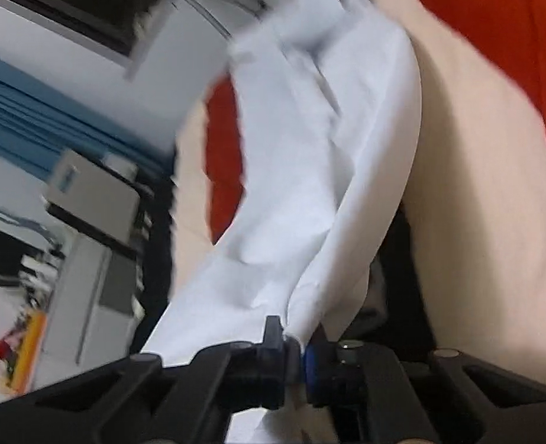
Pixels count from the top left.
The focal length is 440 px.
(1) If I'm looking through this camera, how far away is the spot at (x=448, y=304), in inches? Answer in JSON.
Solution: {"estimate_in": 9.0}
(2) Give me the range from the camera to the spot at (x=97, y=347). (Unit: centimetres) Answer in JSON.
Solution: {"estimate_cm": 134.2}
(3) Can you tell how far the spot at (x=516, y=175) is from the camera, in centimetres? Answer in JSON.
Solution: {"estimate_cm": 22.0}
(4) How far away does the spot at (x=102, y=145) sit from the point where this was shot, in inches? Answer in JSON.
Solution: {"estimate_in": 79.8}
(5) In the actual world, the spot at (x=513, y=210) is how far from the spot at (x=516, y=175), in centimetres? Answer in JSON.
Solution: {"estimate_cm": 2.2}
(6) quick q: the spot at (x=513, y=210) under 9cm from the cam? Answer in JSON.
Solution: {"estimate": false}
